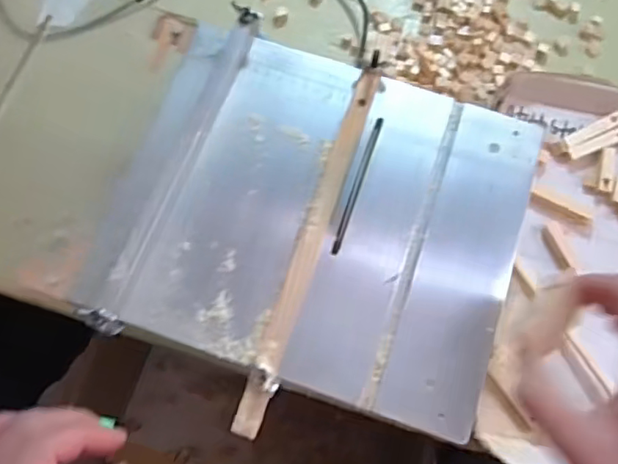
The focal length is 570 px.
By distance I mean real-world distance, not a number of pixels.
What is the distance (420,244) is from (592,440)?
152 mm

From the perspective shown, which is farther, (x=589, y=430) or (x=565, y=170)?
(x=565, y=170)

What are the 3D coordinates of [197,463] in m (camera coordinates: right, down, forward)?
(-0.133, 0.277, 0.683)

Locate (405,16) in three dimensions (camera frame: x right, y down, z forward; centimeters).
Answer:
(9.1, -20.3, 53.7)

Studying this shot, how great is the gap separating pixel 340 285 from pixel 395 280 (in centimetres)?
3.7

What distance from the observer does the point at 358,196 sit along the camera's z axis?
390 mm

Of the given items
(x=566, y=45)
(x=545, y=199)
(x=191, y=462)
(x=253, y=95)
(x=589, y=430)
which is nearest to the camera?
(x=589, y=430)

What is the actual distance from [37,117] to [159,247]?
160 mm

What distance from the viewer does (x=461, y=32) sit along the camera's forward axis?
0.53m

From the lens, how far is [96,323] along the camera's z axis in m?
0.34

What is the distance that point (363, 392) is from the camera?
35.3 cm

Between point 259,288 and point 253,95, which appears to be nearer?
point 259,288

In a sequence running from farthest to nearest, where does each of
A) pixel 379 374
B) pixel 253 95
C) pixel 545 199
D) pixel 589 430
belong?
pixel 545 199 > pixel 253 95 > pixel 379 374 > pixel 589 430

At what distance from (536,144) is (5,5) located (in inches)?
19.10

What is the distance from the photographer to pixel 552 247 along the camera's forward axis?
457 mm

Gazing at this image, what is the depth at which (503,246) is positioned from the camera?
1.238 feet

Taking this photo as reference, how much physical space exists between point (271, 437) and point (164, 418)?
139 mm

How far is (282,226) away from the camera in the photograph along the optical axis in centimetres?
38.0

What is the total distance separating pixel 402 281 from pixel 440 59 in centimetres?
24.4

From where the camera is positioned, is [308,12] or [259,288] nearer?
[259,288]

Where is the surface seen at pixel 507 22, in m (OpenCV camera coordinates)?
(0.184, -0.194, 0.528)

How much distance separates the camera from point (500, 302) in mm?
363

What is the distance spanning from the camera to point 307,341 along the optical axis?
36.0 centimetres
